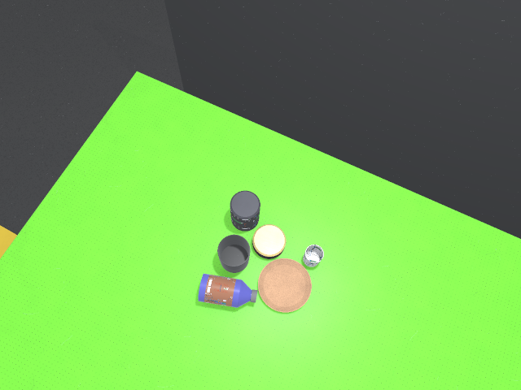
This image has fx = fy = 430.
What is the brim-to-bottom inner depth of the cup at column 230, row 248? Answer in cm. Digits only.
8.0
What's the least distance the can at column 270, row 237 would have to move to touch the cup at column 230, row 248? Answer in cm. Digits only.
1.7
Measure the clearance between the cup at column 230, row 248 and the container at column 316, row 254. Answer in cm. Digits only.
13.6
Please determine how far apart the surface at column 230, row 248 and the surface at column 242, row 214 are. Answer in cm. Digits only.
12.1
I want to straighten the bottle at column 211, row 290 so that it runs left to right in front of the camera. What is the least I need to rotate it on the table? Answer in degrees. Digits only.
9
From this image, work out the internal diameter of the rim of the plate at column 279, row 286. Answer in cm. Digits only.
13.0
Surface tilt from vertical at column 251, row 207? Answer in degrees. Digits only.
90
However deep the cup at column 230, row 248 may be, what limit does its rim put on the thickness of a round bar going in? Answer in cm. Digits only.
7.4
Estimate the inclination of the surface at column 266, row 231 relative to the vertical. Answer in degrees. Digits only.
90
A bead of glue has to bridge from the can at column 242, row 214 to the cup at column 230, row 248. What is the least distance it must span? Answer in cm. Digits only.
3.6
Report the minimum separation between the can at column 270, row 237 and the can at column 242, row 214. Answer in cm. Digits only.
1.3
